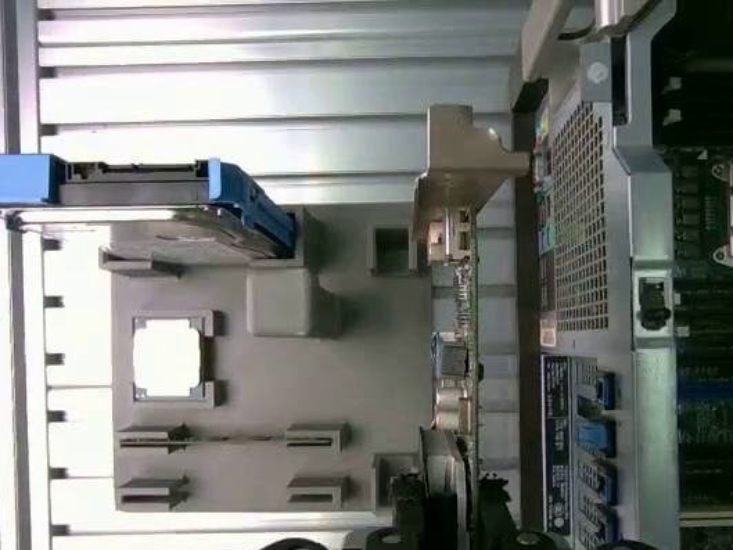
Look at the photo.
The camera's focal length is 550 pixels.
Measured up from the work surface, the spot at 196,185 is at 6.0 inches.
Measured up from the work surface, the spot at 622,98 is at 5.5 inches.
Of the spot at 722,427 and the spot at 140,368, the spot at 722,427 is lower.
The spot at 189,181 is 6.0 inches above the work surface.
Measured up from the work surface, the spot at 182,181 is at 6.0 inches.
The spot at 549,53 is 3.0 inches above the work surface.
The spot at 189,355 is 0.7 inches above the work surface.
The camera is 14.4 inches above the work surface.
